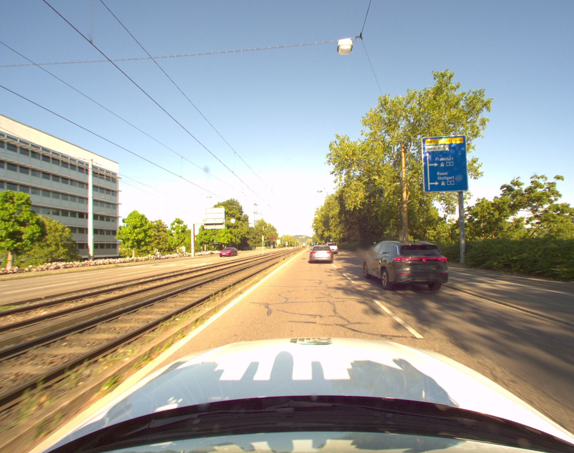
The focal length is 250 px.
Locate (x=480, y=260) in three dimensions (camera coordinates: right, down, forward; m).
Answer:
(10.21, 1.78, 12.45)

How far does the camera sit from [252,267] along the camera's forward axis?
19876mm

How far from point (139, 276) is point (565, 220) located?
29091 millimetres

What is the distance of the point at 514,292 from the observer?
6.80 metres

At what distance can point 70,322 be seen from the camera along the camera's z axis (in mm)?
5881

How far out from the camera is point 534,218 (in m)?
18.1

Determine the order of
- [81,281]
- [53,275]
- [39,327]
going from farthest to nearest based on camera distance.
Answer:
[53,275] > [81,281] > [39,327]

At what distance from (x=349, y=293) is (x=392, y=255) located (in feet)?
5.99

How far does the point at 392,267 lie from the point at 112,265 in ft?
106

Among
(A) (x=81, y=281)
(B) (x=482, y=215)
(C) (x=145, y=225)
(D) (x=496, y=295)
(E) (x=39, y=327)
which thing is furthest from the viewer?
(C) (x=145, y=225)

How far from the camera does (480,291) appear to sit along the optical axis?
720cm

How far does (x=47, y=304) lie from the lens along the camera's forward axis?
8.01 m

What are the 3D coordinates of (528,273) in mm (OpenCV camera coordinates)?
(10160, 1960, 9769)

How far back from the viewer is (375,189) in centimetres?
3203

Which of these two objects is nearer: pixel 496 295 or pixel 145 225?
pixel 496 295

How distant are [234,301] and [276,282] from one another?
135 inches

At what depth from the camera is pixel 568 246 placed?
27.5ft

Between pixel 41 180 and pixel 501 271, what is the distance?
72.3 m

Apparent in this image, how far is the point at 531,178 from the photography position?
19671 mm

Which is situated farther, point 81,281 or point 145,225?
point 145,225

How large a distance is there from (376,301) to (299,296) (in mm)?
2172

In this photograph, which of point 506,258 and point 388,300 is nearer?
point 388,300

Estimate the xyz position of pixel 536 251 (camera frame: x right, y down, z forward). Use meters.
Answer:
(10.38, 1.02, 9.69)
